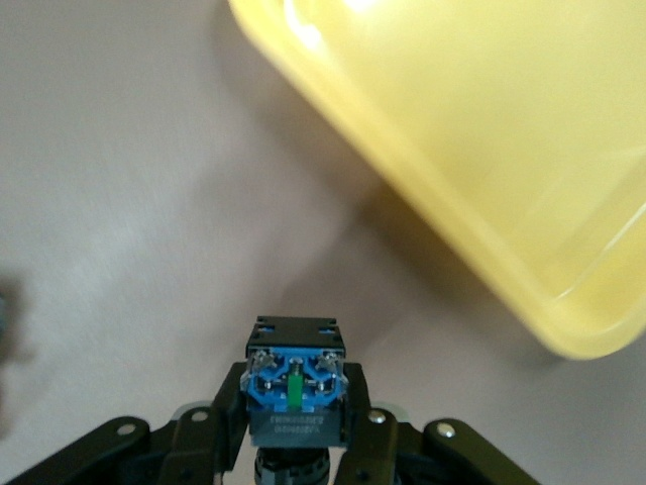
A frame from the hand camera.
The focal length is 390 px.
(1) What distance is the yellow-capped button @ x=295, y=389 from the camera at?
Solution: approx. 4.9 inches
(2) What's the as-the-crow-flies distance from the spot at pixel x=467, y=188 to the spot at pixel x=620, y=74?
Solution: approx. 4.1 inches
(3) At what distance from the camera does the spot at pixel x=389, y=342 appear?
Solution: approx. 8.1 inches
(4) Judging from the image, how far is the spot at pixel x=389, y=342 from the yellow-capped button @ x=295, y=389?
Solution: approx. 3.6 inches
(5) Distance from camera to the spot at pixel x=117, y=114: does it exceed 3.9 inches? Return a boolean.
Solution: true
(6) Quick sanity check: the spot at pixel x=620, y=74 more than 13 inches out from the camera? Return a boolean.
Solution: false
